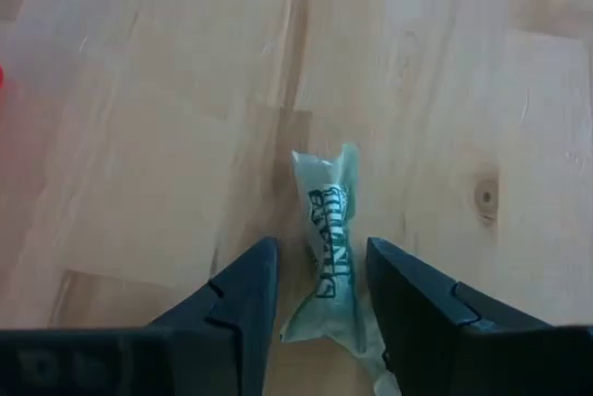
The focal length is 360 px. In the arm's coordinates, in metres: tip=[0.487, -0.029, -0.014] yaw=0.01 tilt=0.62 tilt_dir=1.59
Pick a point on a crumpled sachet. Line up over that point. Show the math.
Crumpled sachet: at (328, 244)
Going straight down, the gripper lands at: (330, 257)
Error right in the image ≈ -0.002 m
Error up in the image ≈ 0.002 m
Image right, in the arm's axes = (cos(yaw), sin(yaw)) = (cos(0.01), sin(0.01)) = (1.000, 0.010)
Image up, in the arm's axes = (-sin(yaw), cos(yaw)) = (-0.010, 1.000)
Move = error right × image right + error up × image up = -0.002 × (1.000, 0.010) + 0.002 × (-0.010, 1.000) = (-0.002, 0.002) m
Goal = tip + move = (0.487, -0.029) + (-0.002, 0.002) = (0.485, -0.027) m
Distance to move = √((-0.002)² + 0.002²) = 0.003 m
Lined up already (within 0.02 m)? 0.003 < 0.02, so yes
